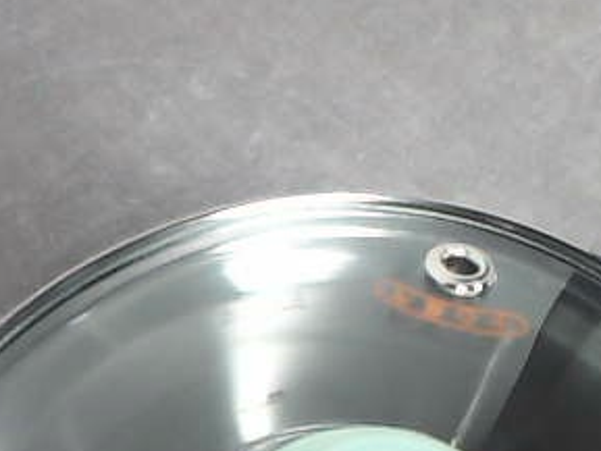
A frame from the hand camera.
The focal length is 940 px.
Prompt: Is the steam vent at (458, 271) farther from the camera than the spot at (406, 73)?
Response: No.

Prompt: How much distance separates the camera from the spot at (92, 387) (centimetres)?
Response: 17.3 centimetres.

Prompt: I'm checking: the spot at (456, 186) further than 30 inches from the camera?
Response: No.

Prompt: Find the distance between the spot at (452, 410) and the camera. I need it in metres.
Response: 0.182 metres.

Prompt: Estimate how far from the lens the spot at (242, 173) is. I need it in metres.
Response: 0.362 metres.

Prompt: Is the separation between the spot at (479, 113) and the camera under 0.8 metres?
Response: Yes.

